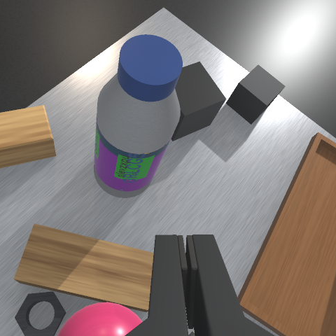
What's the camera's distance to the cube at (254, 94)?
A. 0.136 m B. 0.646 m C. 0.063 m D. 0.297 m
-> D. 0.297 m
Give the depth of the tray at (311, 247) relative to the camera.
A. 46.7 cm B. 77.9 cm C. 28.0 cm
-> C. 28.0 cm
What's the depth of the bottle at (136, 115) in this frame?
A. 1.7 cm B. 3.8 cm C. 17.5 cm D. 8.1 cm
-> C. 17.5 cm
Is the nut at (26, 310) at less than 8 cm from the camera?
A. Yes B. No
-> B. No
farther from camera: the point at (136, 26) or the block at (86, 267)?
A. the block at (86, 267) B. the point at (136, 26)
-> B. the point at (136, 26)
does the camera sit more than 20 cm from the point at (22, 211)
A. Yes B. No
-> A. Yes
